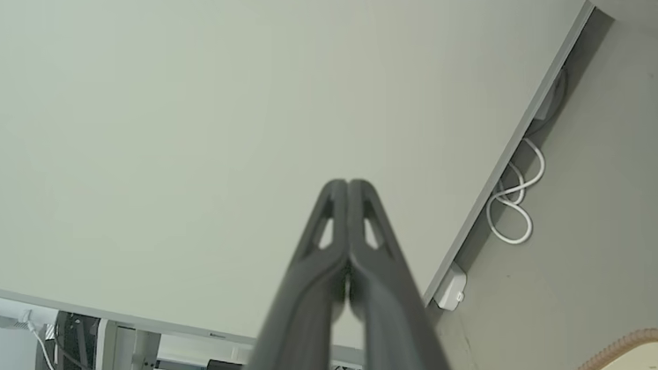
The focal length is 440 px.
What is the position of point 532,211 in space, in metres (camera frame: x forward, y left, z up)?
(0.792, -0.381, -0.051)

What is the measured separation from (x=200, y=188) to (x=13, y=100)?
32.4cm

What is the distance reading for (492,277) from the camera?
868 mm

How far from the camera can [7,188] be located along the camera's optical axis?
0.784 meters

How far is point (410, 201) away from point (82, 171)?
59.7 cm

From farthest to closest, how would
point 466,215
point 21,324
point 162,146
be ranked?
point 21,324 > point 466,215 > point 162,146

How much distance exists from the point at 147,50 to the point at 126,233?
0.363 metres

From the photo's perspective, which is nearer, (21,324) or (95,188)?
(95,188)

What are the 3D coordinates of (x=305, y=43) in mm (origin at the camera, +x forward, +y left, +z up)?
(677, 38, 224)

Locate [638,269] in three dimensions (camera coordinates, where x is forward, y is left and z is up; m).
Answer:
(0.554, -0.414, -0.114)

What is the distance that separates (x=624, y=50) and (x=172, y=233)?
0.862m

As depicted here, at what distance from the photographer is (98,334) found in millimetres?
1045

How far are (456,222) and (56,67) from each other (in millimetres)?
757

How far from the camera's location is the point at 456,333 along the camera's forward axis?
93.8cm

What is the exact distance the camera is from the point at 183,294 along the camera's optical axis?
36.57 inches

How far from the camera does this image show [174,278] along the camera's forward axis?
90.7cm

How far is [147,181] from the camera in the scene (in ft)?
2.594

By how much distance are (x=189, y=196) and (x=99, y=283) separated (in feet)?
0.967

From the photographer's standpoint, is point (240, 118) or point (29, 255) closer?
point (240, 118)

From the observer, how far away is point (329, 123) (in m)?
0.748

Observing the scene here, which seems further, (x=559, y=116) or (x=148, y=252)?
(x=148, y=252)

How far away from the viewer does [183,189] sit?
2.629 feet

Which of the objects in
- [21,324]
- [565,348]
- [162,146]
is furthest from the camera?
[21,324]
